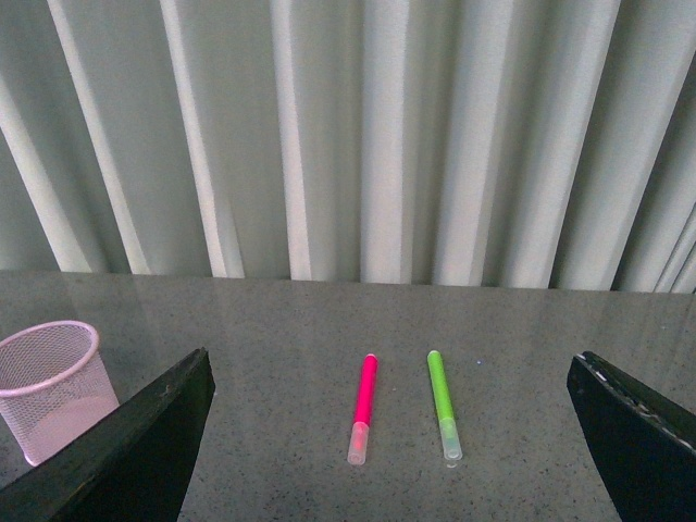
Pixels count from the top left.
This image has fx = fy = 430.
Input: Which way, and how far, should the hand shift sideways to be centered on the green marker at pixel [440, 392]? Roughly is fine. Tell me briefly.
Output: Looks like 85 mm to the right.
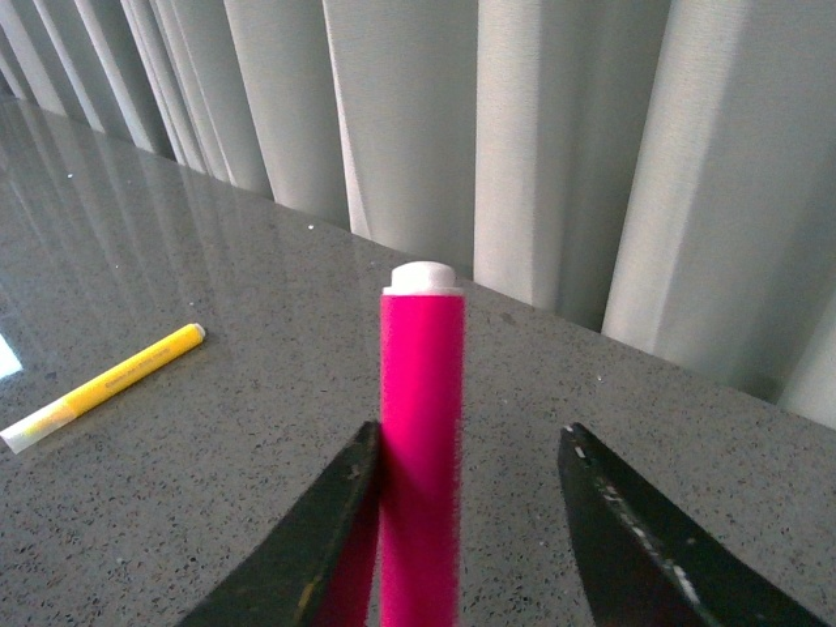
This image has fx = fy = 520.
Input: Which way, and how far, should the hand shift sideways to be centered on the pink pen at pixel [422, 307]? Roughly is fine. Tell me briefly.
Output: Looks like 7 mm to the left.
